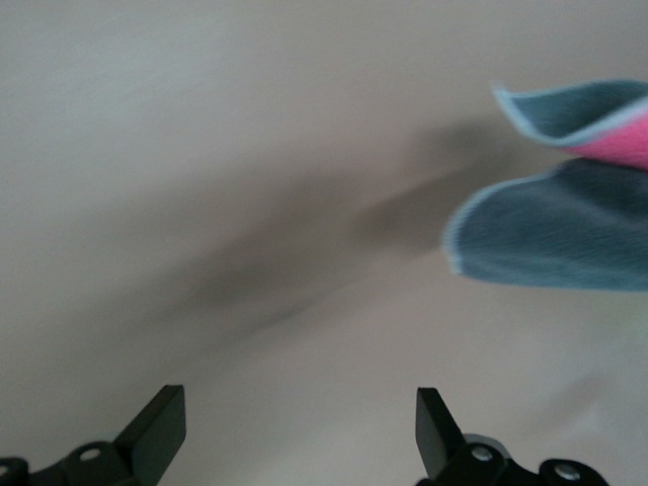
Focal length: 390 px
side-to-side offset of the towel near 568,227 from fingertips
Use inches. Roughly is fine. Reply in plain English.

Seen from the wrist camera, the towel near 568,227 is offset from the fingertips by 7 in right.

Tell me how far into the scene the towel near 568,227 sits, measured from the camera. Use inches. Roughly is fine. Reply in plain English.

The z-distance from the camera to the towel near 568,227 is 10 in.

